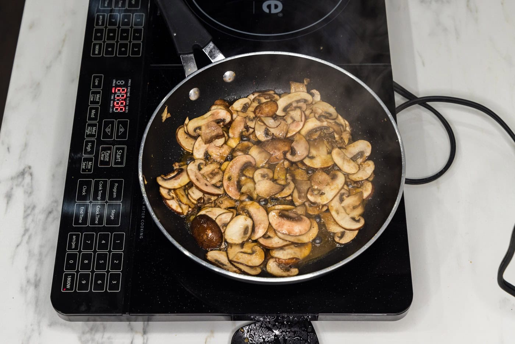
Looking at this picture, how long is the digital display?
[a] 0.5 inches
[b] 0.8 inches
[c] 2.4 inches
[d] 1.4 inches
d

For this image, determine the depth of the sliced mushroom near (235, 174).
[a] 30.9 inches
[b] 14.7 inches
a

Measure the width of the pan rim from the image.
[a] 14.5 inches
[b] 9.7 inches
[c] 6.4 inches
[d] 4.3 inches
b

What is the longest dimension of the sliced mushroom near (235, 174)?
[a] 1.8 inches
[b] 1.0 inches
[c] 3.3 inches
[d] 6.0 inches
a

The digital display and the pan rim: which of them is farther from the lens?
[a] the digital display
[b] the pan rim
a

